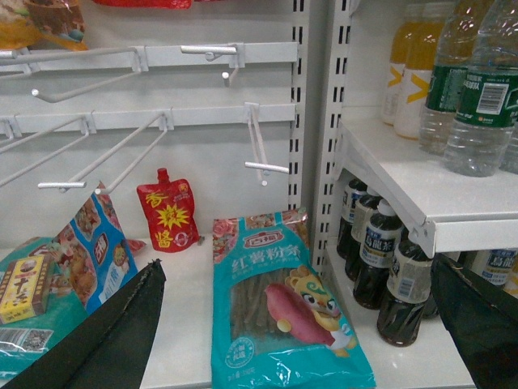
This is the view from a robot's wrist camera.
From the end effector fingertips to the teal noodle bag located at (282,308) it is 39.0 cm.
